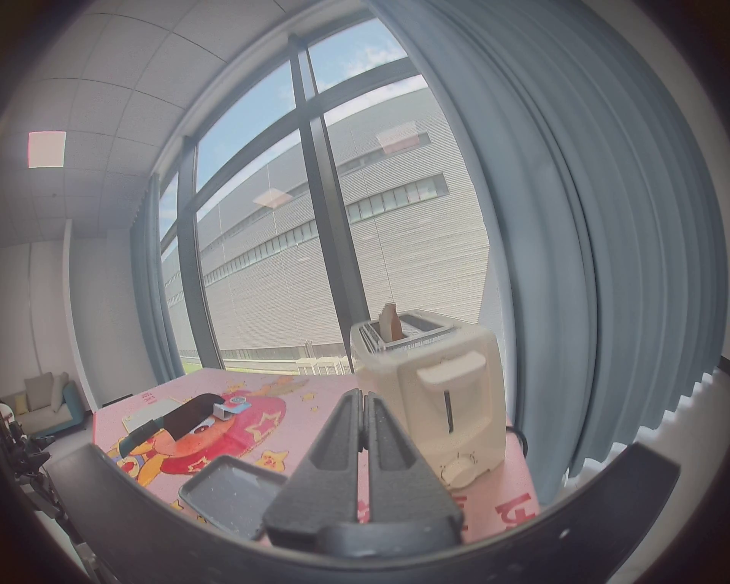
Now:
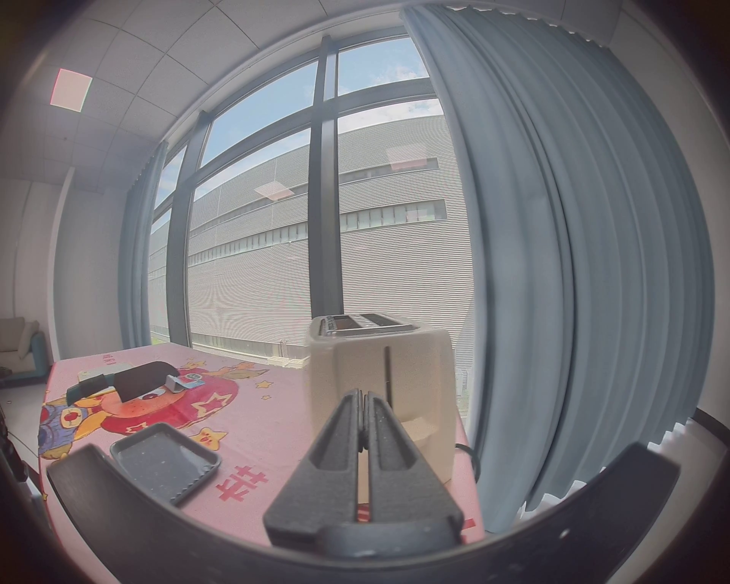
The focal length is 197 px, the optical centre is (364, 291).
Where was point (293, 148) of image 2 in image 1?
[281, 152]
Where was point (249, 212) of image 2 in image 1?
[251, 223]
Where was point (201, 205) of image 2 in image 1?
[204, 226]
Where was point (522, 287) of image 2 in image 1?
[540, 255]
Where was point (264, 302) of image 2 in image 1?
[284, 309]
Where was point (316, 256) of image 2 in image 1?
[328, 255]
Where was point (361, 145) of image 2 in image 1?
[348, 135]
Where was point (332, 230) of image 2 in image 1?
[342, 227]
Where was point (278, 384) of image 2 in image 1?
[321, 390]
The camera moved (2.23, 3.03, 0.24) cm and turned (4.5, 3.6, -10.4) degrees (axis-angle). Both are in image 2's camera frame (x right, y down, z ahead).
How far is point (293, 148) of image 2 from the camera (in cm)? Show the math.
Same point in image 1: (281, 152)
Lens distortion: too large to triangulate
Depth by eye ≈ 93.3 cm
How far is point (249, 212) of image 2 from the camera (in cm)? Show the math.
Same point in image 1: (251, 223)
Lens distortion: too large to triangulate
Depth by eye ≈ 103.0 cm
